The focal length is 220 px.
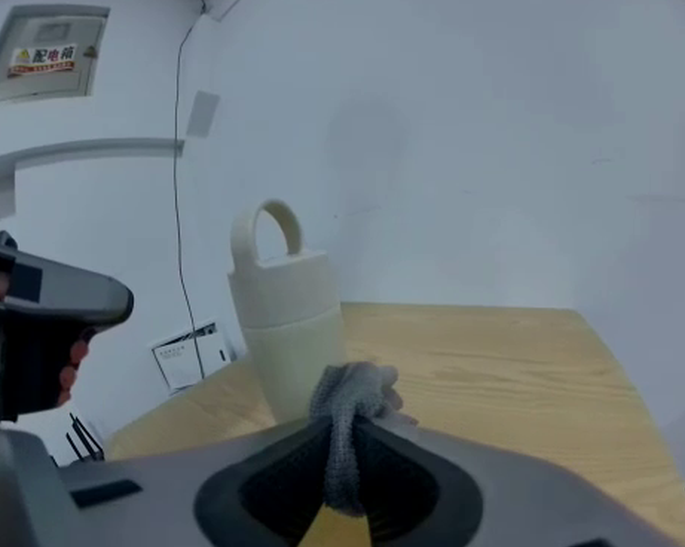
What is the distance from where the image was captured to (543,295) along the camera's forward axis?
0.364 metres

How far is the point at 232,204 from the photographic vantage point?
32.52 inches

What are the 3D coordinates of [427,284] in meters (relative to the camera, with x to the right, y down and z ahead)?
(0.196, 0.023, 0.501)

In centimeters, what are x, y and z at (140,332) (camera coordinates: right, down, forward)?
(-77.0, 19.6, 65.6)

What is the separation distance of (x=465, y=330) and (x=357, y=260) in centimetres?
32.2

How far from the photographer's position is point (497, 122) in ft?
1.157

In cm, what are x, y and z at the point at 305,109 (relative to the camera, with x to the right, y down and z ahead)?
(-10.2, -46.8, 57.3)

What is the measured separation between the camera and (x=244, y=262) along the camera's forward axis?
9.7 centimetres

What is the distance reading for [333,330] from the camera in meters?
0.117

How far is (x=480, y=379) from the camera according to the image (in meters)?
0.222

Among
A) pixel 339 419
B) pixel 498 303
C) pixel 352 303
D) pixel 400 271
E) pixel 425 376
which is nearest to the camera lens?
pixel 339 419

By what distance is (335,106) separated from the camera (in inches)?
20.71

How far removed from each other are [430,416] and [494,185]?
43.0 centimetres

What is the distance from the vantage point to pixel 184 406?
249 millimetres

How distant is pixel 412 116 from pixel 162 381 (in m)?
1.189

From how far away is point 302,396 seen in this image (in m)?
0.119

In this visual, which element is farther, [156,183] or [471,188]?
[156,183]

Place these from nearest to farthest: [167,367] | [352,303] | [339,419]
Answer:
[339,419], [352,303], [167,367]

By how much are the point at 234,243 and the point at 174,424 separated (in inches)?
11.56

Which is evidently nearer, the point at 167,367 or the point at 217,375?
the point at 217,375

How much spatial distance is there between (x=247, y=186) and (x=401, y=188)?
556 millimetres

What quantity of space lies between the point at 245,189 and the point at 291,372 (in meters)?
0.816

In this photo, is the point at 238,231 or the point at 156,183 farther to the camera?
the point at 156,183
